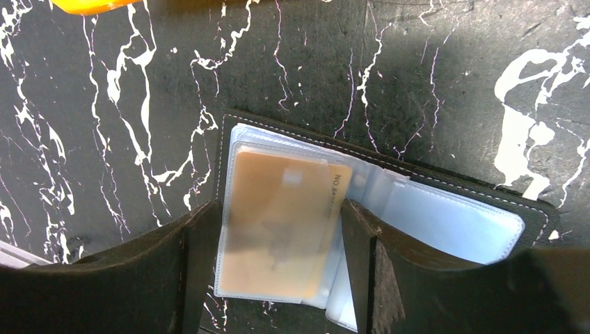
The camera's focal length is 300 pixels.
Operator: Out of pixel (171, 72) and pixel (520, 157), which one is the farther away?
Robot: pixel (171, 72)
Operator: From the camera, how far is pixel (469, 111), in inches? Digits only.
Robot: 4.7
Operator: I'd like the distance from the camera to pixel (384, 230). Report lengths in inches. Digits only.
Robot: 3.9
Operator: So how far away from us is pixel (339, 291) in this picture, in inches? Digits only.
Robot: 6.5
